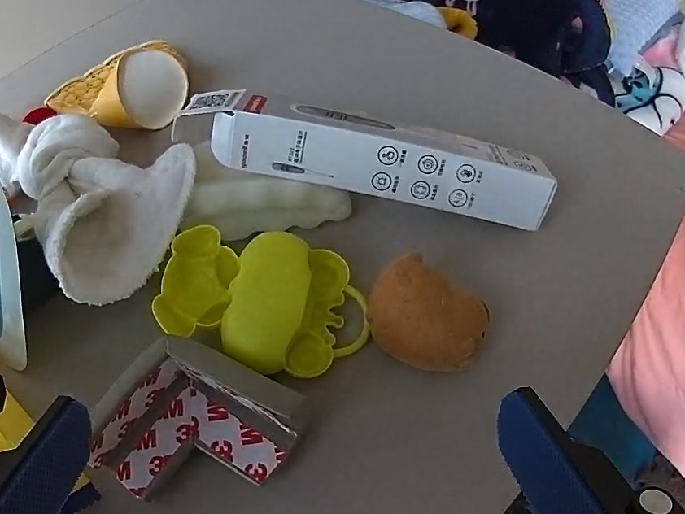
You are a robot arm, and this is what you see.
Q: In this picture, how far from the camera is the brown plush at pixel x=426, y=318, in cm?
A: 16.8 cm
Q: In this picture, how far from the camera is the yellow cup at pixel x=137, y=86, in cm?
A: 27.9 cm
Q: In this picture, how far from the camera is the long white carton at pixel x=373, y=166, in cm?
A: 20.0 cm
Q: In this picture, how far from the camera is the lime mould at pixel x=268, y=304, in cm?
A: 17.6 cm
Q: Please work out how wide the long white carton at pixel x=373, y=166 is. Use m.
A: 0.032 m
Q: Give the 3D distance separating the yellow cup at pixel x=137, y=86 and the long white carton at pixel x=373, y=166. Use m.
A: 0.163 m
